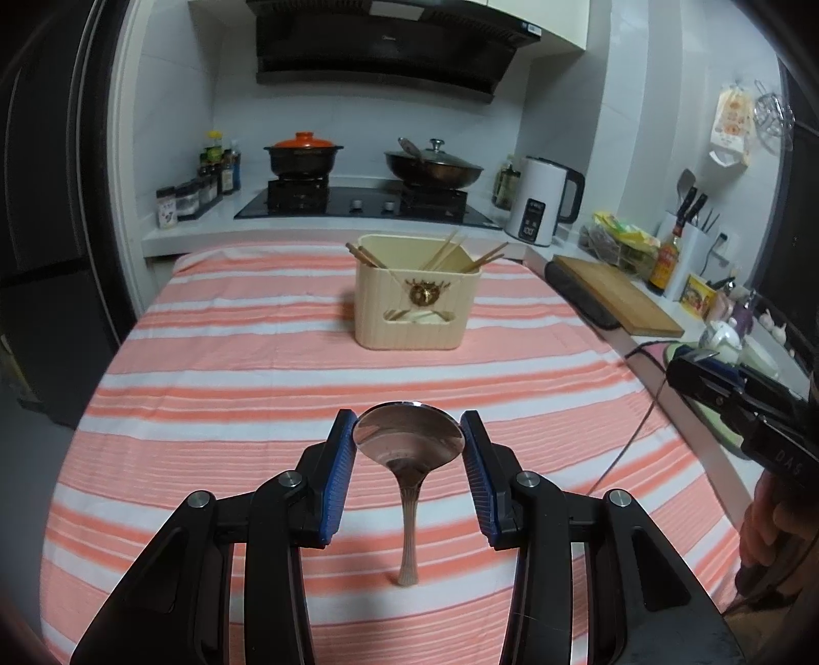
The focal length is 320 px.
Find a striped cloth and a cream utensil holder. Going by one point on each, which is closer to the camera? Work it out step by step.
Striped cloth: pixel (237, 370), depth ≈ 36.7 cm
Cream utensil holder: pixel (436, 298), depth ≈ 40.9 cm
Depths: 36.7 < 40.9
Answer: striped cloth
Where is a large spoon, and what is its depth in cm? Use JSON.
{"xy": [410, 437], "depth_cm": 10.5}
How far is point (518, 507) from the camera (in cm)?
7.0
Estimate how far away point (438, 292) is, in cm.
40.4
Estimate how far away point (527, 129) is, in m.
1.045
